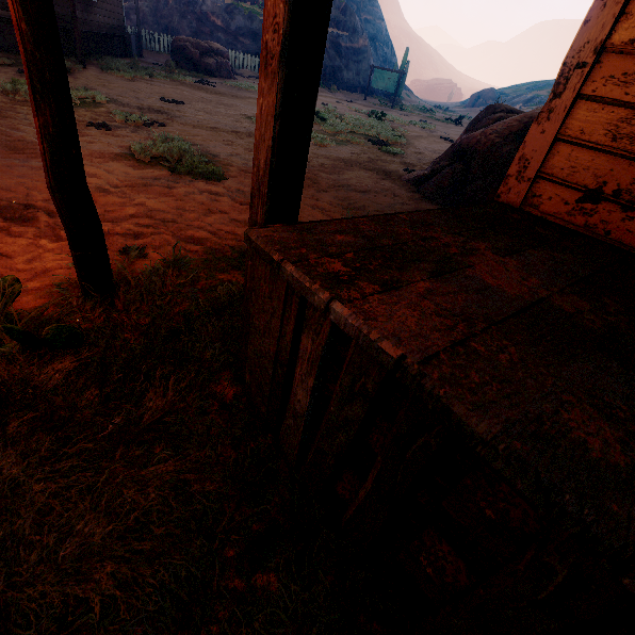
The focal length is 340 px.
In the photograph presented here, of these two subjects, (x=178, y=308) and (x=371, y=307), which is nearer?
(x=371, y=307)

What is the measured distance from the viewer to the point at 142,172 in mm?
4395

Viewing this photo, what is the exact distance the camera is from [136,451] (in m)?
1.47

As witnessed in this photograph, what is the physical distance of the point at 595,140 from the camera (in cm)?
190

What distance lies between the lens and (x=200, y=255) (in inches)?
119

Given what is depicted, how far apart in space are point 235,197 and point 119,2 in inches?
700

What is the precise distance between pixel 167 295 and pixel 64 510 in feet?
5.07

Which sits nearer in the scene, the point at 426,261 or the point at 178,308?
the point at 426,261

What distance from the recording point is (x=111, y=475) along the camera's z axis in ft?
4.25

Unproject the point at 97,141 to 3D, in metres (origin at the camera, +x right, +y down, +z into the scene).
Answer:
(-3.28, -2.63, 5.08)

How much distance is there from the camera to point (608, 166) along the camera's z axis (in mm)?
1889

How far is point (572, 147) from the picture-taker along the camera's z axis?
200 centimetres

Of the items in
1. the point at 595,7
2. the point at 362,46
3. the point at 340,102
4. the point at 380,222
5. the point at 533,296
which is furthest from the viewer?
the point at 362,46

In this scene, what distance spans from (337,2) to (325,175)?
3221 cm

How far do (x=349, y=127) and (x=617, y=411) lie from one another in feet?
41.3

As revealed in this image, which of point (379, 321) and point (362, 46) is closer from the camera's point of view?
point (379, 321)

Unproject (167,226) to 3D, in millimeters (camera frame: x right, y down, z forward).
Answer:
(-1464, -893, 3338)

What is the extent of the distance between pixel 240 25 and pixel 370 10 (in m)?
28.7

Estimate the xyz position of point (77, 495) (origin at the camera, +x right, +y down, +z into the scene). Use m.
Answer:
(-0.82, 0.61, 1.16)

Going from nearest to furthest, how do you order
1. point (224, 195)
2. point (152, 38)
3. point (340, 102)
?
point (224, 195) → point (340, 102) → point (152, 38)

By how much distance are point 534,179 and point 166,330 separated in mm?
2537

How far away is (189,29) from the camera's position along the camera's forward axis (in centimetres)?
2299

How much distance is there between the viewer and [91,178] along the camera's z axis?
3.89 m
